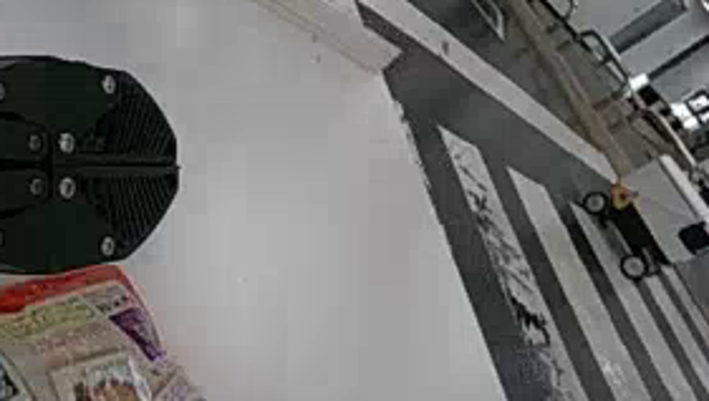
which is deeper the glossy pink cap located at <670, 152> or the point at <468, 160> not in this picture
